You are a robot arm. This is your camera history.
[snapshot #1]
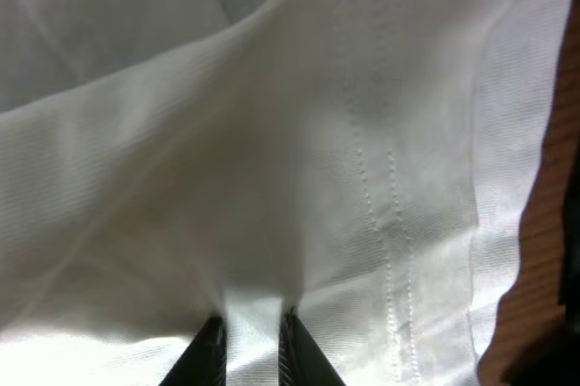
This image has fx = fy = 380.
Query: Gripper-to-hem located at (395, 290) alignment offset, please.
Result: Slide 0.036 m right and 0.012 m up.
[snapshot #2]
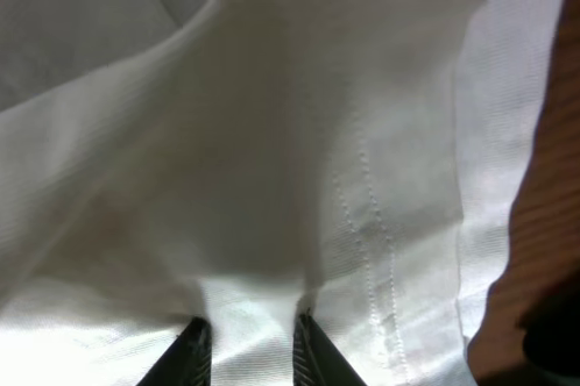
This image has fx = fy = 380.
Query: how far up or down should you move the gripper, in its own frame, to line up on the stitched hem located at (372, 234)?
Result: Jog 0.030 m up.
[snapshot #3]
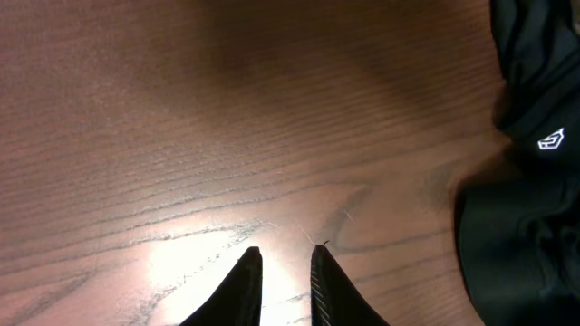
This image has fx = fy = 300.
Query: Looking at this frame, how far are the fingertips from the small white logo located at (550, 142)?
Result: Distance is 0.235 m.
